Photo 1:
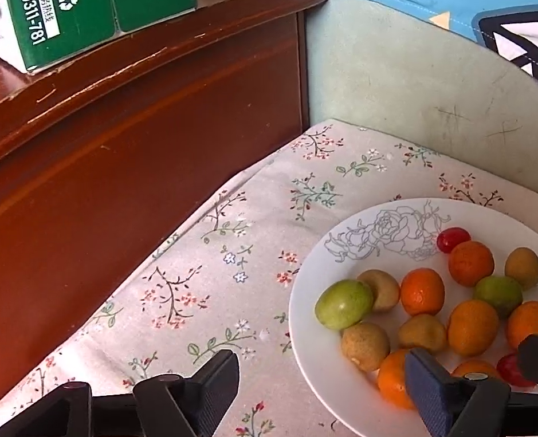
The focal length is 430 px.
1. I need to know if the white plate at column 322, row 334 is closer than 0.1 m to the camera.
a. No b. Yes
a.
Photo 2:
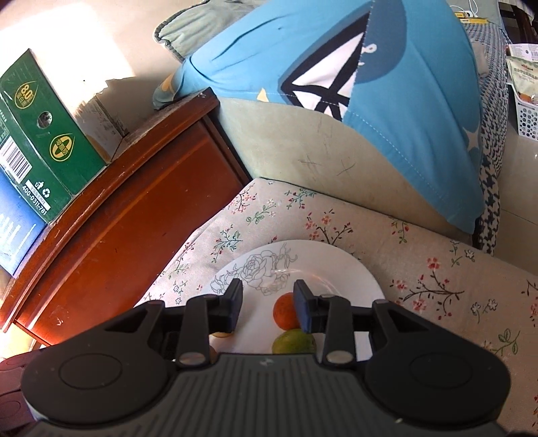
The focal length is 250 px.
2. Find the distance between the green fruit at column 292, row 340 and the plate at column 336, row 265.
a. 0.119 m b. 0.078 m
b.
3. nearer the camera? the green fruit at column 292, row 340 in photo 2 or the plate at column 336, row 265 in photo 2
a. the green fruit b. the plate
a.
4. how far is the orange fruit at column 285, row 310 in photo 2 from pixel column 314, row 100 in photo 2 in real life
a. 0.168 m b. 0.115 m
a.
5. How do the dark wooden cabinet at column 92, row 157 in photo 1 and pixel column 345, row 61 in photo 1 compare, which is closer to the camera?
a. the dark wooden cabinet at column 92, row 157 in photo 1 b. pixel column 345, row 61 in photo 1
a.
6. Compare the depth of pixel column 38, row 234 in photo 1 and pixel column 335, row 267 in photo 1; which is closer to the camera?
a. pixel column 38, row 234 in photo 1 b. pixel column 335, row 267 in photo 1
a.
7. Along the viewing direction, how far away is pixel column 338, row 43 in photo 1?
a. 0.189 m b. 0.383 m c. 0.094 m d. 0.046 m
b.
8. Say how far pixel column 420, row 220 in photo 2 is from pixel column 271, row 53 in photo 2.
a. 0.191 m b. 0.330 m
a.
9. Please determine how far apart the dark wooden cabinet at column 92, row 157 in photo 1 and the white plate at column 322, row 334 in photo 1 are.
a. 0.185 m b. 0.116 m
a.
